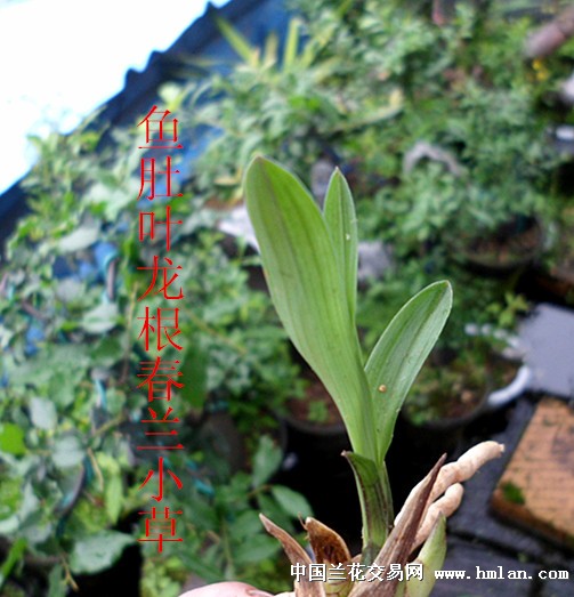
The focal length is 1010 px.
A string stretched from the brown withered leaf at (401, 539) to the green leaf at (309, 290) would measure 0.050 meters.
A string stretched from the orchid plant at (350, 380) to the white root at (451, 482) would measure 0.036 meters.
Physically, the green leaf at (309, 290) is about 0.056 meters in length.
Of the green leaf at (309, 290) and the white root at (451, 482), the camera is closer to the green leaf.
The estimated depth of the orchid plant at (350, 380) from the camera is 0.186 meters.
